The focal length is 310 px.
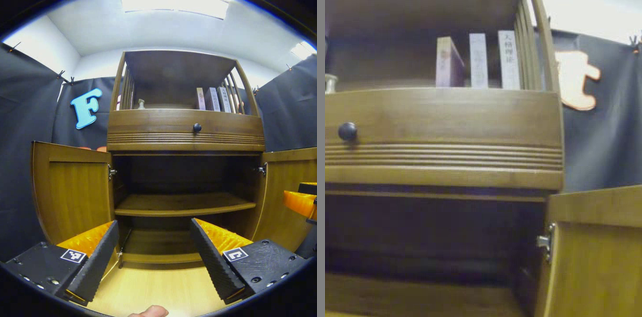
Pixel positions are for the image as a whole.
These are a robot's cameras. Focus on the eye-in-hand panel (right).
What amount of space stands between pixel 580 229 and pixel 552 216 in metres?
0.07

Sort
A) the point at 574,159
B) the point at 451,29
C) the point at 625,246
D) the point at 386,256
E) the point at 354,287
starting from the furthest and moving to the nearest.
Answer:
the point at 574,159 > the point at 451,29 > the point at 386,256 > the point at 354,287 > the point at 625,246

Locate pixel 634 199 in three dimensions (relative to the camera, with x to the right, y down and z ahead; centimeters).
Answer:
(11.4, 2.8, 20.7)

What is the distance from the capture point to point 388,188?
0.36m

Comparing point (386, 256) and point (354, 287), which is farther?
point (386, 256)

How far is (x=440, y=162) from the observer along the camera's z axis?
36.3cm

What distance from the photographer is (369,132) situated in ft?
1.23

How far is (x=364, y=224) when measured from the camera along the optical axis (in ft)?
2.03

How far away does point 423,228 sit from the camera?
2.039ft

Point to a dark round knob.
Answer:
(349, 132)

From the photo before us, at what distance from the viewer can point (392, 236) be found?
61.6 cm

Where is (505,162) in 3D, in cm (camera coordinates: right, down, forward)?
(2.7, 0.5, 36.9)

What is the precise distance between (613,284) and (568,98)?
948mm

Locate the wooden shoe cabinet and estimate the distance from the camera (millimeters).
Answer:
(392, 137), 373 millimeters

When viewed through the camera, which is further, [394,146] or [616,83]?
[616,83]

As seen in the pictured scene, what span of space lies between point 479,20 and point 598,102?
0.56 metres

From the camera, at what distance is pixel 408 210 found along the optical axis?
629 millimetres

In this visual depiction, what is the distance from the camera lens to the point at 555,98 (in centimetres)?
40.9

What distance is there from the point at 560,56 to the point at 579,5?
1.753ft
